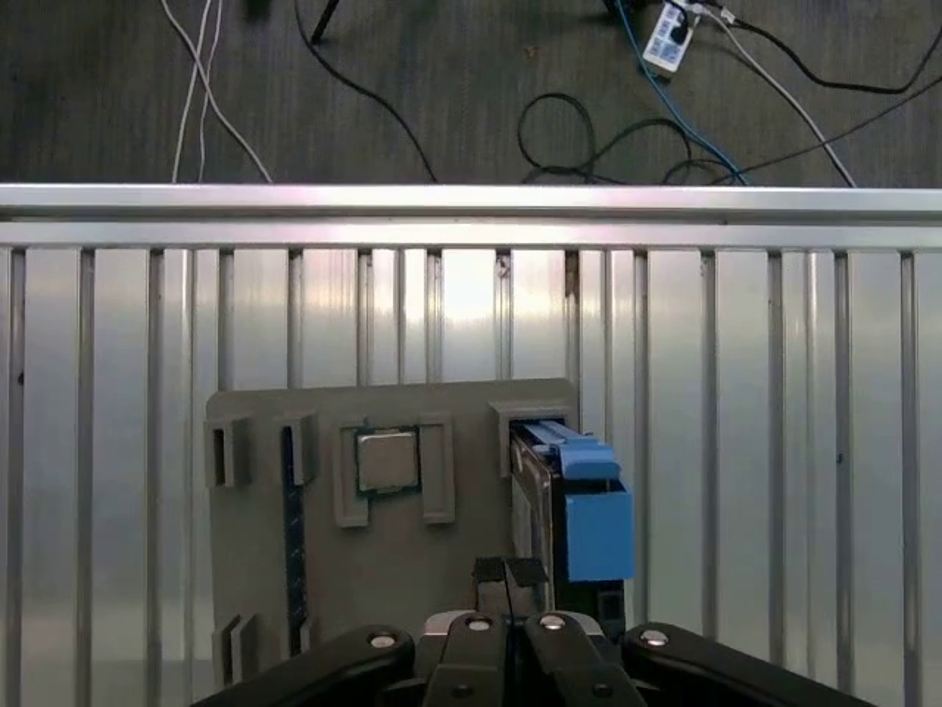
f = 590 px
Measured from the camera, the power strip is 46.4in away.
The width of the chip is 1.2in.
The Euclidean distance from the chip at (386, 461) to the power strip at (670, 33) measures 47.8in.
